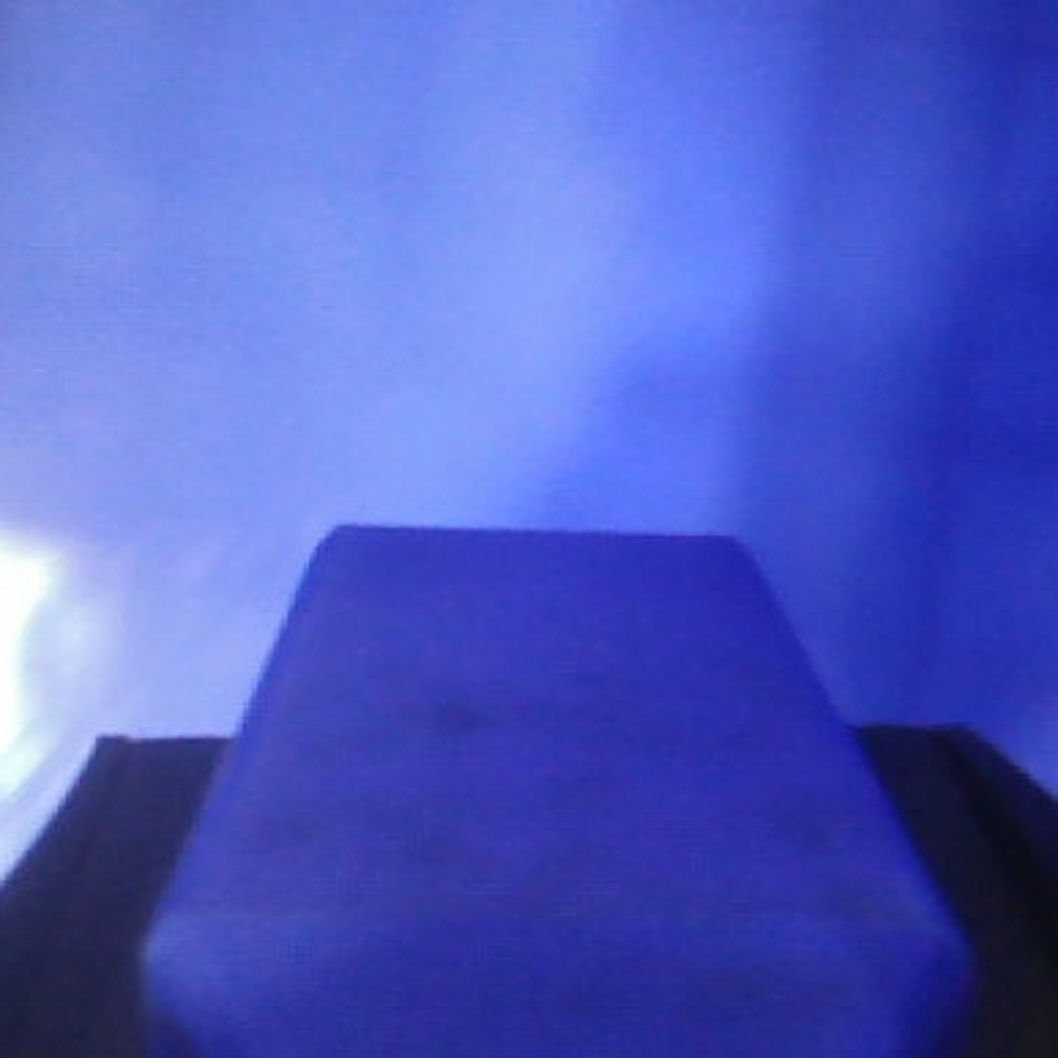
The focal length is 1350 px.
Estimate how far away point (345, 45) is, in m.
0.209
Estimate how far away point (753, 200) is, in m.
0.214
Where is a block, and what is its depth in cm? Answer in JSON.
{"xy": [548, 873], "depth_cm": 7.1}
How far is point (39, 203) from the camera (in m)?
0.206
